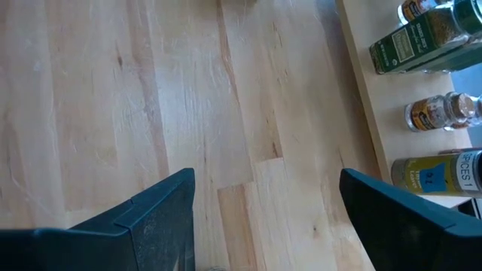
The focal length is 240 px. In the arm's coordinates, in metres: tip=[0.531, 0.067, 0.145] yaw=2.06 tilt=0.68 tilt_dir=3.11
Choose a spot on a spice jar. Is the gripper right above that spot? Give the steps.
Spice jar: at (439, 111)
Spot straight below the gripper: (200, 184)
Offset right in the image ≈ 0.268 m
Offset up in the image ≈ 0.085 m
Image right, in the arm's axes = (cos(yaw), sin(yaw)) = (cos(2.06), sin(2.06)) = (-0.470, 0.883)
Image up, in the arm's axes = (-sin(yaw), cos(yaw)) = (-0.883, -0.470)
Move = offset right × image right + offset up × image up = 0.268 × (-0.470, 0.883) + 0.085 × (-0.883, -0.470) = (-0.201, 0.197) m
Target = tip + move = (0.531, 0.067) + (-0.201, 0.197) = (0.330, 0.264) m
Distance to move = √((-0.201)² + 0.197²) = 0.281 m
Lined up (within 0.02 m)? 0.281 ≥ 0.02, so no
